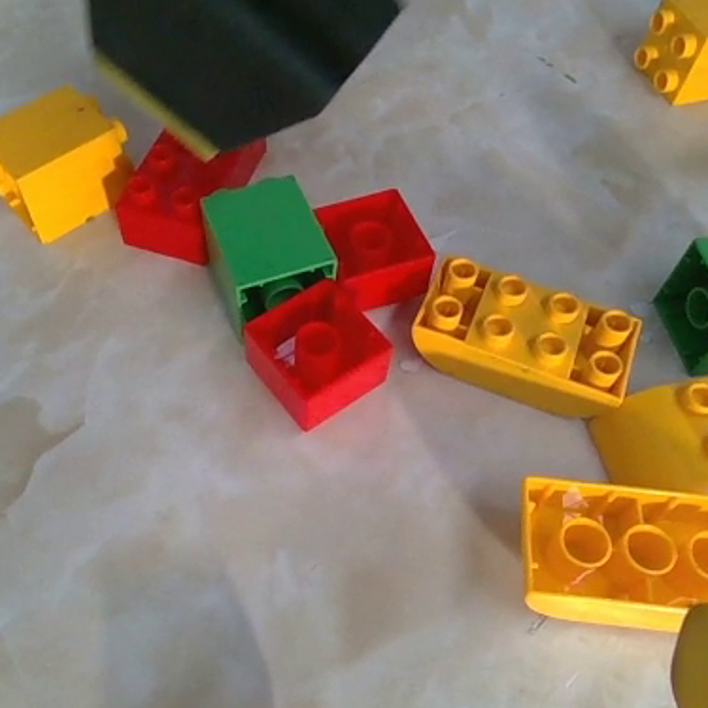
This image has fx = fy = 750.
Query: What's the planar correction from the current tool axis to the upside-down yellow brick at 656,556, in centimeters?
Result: Right 8.9 cm, down 5.2 cm.
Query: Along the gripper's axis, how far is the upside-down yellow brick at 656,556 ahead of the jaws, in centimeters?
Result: 7.8 cm.
